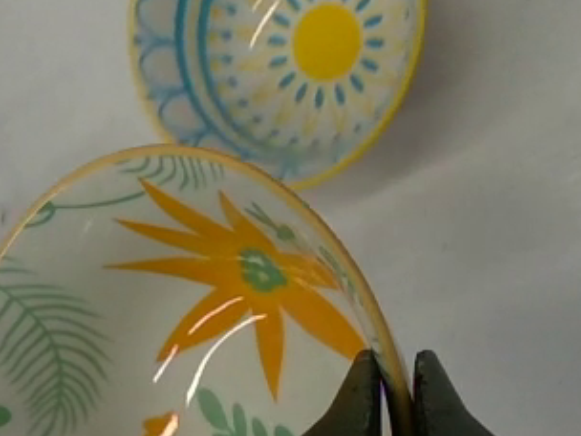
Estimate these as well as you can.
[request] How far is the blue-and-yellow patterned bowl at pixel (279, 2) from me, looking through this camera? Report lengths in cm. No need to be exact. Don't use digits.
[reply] Thirty-one centimetres
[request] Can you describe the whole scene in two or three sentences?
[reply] Two patterned bowls sit on a plain, pale surface. One is decorated with orange flowers and green leaves, and the other has blue and yellow patterns. Dark gripper fingers reach in from the bottom edge and close around the rim of one of the bowls.
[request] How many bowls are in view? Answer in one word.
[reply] Two
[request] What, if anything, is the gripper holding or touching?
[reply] The gripper is gripping the rim of the bowl with the orange flower design.
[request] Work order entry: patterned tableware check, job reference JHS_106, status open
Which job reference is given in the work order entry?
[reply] JHS_106
